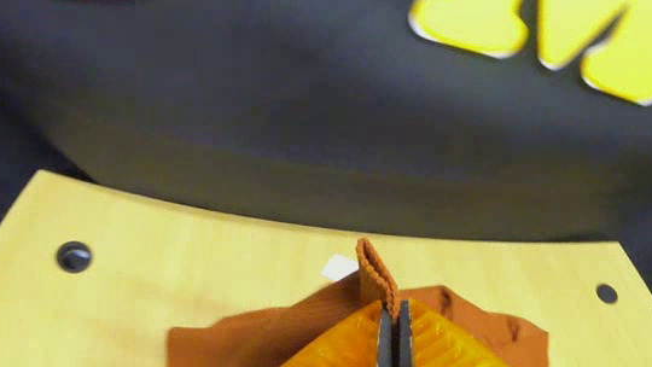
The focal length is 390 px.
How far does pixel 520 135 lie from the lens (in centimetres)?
42.3

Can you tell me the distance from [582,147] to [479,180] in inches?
5.96

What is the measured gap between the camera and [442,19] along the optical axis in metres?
0.324

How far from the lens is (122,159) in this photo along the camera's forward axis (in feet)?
1.567

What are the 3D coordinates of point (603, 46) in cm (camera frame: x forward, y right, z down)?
(32.4, 30.6, -17.1)

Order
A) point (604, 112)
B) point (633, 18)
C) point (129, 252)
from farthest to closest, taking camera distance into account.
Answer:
point (129, 252), point (604, 112), point (633, 18)

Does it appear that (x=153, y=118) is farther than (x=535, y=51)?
Yes

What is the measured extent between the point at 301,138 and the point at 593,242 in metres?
0.606

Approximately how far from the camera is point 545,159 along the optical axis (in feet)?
1.458

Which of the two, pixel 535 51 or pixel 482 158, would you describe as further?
pixel 482 158

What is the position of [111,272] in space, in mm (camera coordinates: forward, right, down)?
(443, -287, 137)

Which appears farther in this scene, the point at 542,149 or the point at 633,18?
the point at 542,149

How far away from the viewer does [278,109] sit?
0.402 meters

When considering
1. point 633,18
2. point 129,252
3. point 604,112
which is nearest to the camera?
point 633,18

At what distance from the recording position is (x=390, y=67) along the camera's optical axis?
1.190 ft

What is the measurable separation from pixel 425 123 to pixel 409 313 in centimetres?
32.4

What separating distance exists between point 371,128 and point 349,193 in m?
0.125

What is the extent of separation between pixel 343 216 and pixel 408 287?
147 mm

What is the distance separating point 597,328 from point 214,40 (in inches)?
26.38

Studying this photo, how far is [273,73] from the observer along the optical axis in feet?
1.212

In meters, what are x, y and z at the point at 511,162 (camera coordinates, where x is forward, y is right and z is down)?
(0.456, 0.238, -0.028)

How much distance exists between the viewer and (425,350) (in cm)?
10.4

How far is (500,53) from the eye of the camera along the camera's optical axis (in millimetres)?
346
